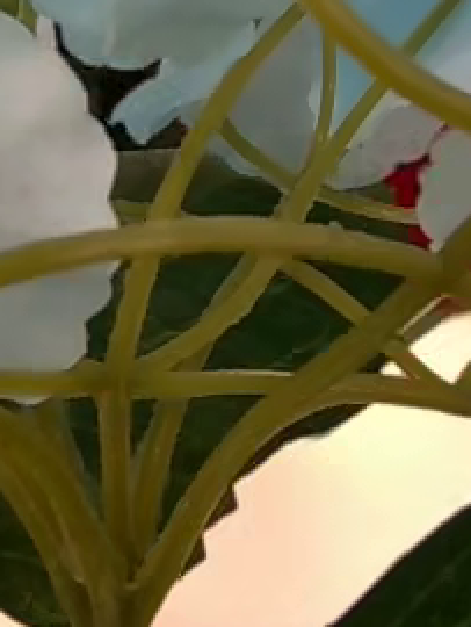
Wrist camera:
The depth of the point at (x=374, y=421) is 566 millimetres.
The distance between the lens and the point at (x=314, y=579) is 498 millimetres.
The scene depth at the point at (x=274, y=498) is 548 millimetres.
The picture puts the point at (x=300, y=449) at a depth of 568 millimetres.
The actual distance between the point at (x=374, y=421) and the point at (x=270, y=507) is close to 82 millimetres.
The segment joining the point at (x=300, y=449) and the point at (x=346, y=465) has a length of 34 millimetres.
